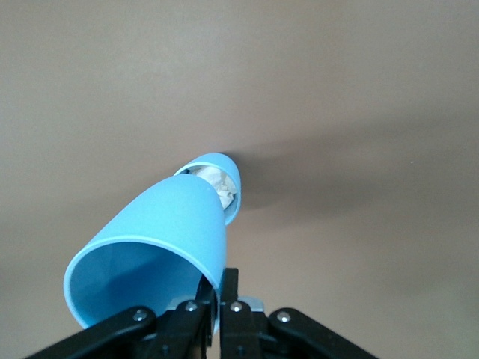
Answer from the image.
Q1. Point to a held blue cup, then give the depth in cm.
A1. (x=150, y=239), 12cm

